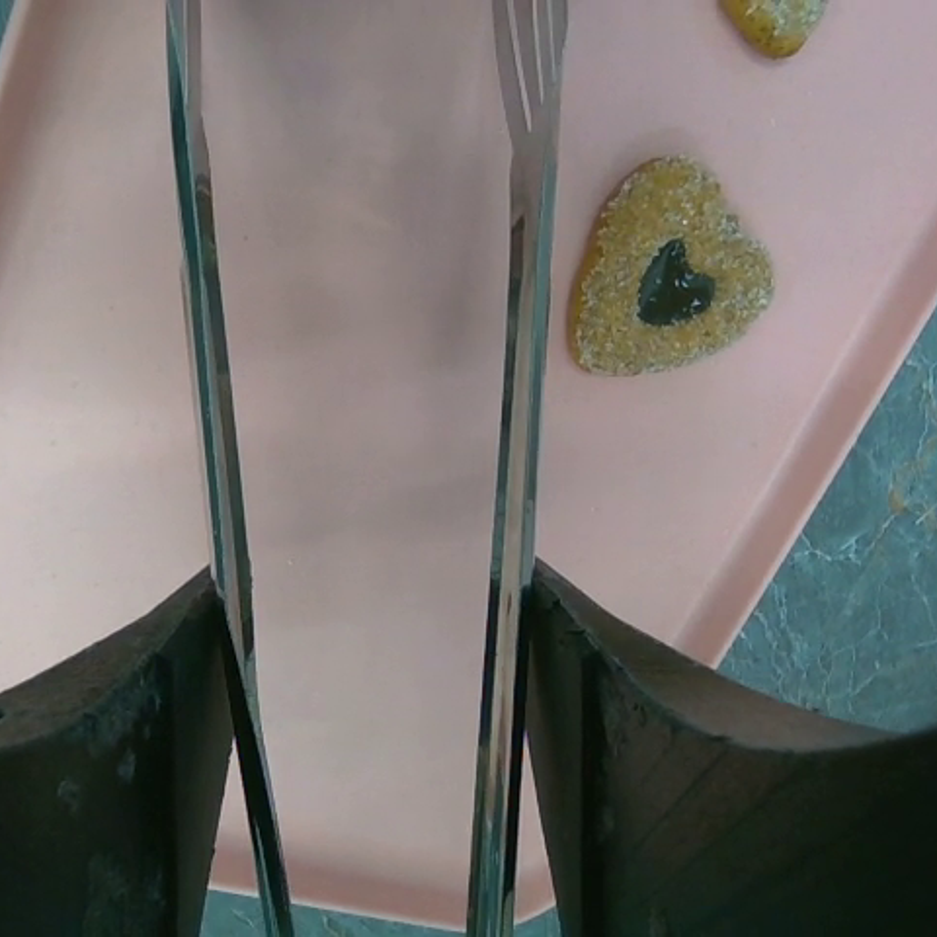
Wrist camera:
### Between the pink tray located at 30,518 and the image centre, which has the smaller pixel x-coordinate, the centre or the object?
The object.

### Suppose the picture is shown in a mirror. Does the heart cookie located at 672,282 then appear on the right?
No.

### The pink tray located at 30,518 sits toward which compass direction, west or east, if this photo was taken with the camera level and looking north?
West.

